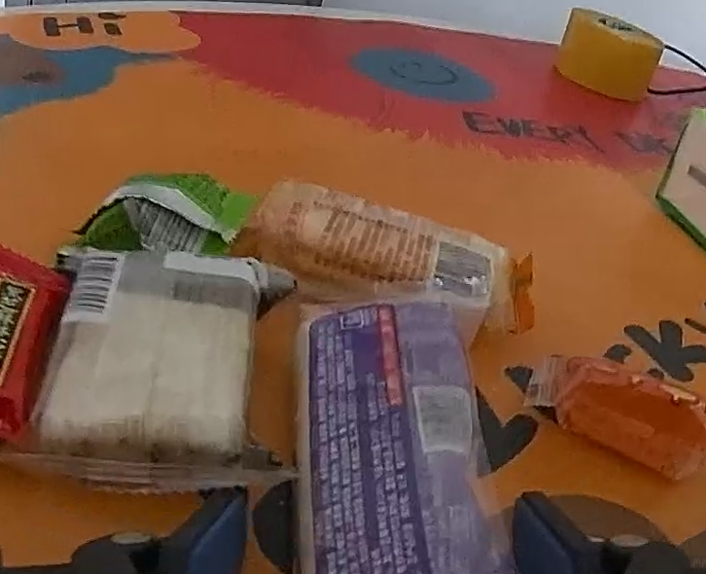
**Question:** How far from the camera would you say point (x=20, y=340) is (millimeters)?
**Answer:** Maybe 168 mm.

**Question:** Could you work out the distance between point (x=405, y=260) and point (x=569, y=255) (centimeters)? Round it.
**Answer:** Close to 10 cm.

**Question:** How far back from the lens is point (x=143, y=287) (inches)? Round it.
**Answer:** About 7 in.

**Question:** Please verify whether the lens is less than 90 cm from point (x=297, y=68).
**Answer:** Yes.

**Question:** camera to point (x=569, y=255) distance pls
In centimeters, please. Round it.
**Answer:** It's about 30 cm away.

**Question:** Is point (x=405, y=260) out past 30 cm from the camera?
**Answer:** No.

